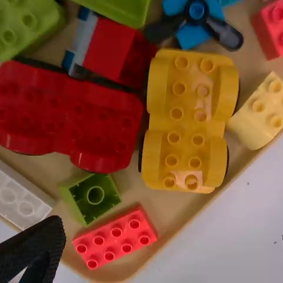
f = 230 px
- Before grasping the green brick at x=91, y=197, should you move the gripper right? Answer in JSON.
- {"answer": false}
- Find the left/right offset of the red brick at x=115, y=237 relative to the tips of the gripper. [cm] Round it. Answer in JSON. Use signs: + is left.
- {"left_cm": 5}
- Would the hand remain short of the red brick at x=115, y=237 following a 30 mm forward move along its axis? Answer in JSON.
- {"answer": true}
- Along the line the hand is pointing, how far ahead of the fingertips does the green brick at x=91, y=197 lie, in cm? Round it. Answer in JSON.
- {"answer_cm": 7}
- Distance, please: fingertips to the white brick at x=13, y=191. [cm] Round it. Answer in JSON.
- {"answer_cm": 15}
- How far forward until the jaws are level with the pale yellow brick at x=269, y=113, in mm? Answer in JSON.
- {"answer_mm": 77}
